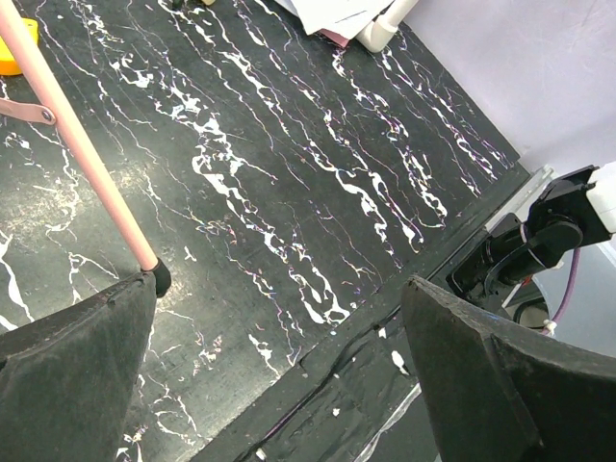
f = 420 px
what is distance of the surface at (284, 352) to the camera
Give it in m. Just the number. 0.362
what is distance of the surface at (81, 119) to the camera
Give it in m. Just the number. 0.367
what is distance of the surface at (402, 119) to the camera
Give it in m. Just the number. 0.609
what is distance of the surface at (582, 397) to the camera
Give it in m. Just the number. 0.063
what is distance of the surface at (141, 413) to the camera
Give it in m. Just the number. 0.289
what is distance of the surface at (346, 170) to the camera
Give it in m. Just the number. 0.504
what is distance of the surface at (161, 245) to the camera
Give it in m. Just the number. 0.351
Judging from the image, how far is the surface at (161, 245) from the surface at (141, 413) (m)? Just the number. 0.134
